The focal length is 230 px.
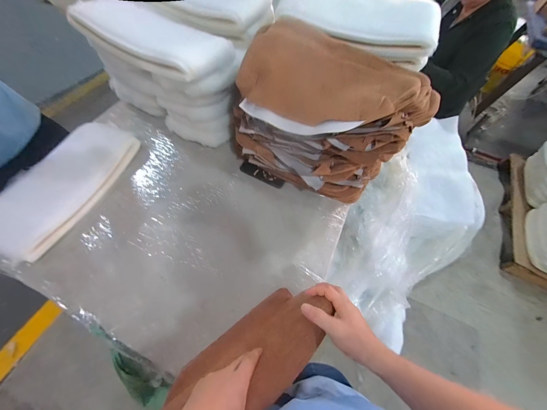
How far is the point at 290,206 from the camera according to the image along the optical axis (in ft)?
2.43

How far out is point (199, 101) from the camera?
0.70 m

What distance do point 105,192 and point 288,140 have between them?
590 millimetres

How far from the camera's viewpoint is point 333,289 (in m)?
0.46

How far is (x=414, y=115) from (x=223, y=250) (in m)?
0.60

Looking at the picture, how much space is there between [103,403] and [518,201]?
9.046ft

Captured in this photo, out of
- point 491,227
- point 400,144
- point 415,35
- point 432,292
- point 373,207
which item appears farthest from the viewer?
point 491,227

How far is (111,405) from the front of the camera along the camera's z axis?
110.2cm

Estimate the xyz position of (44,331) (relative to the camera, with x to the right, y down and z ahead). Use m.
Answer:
(-1.179, 0.649, 1.193)

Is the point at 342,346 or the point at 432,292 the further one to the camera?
the point at 432,292

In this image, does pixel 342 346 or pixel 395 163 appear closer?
pixel 342 346

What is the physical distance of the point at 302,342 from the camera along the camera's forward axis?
0.40 metres

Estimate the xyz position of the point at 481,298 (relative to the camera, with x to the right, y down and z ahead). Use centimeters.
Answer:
(123.8, 55.7, 138.2)

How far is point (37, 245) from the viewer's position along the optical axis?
61.4 centimetres

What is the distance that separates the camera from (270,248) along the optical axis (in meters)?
0.69

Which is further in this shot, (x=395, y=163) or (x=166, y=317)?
(x=395, y=163)

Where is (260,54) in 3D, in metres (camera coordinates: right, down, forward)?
(-0.031, -0.369, 0.570)

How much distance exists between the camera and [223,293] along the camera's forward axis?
62.7 cm

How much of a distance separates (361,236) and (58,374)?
5.116 ft

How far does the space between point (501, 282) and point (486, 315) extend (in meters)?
0.26

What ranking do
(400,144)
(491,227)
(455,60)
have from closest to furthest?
(400,144)
(455,60)
(491,227)

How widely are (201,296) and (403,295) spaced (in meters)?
0.92

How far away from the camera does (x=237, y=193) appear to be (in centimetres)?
76.4
